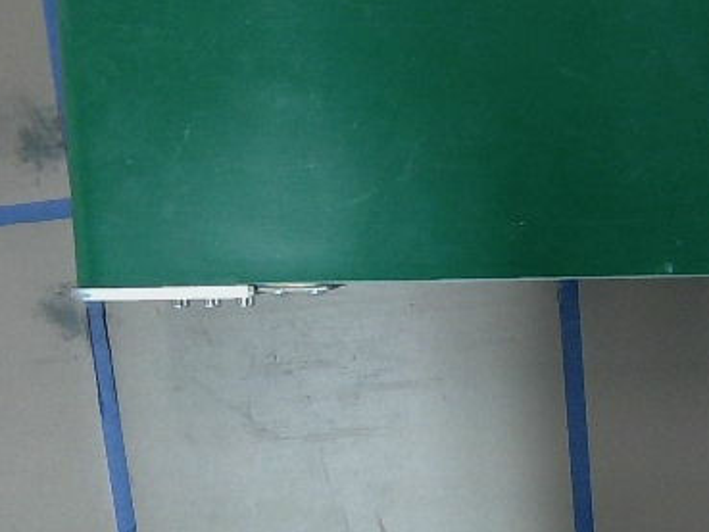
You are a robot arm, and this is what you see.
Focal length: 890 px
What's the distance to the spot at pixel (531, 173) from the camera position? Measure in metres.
0.368 metres.
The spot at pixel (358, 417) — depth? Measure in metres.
Roughly 0.455 metres.
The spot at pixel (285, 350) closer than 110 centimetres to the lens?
yes
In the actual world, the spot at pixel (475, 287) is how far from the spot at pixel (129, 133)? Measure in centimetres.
Roughly 17.6 centimetres.
